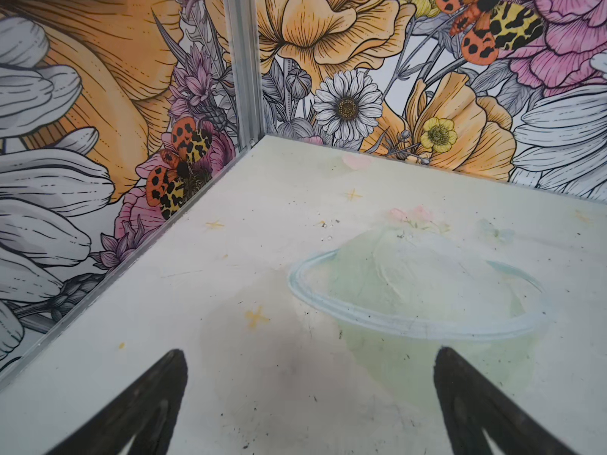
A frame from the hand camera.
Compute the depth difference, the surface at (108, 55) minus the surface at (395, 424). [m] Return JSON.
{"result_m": 0.077}
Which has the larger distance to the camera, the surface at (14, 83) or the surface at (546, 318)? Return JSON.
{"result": "surface at (546, 318)"}
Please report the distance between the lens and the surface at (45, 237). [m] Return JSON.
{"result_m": 0.255}
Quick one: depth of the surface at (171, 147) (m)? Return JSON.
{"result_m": 0.371}
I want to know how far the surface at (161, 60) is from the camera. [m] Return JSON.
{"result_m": 0.323}
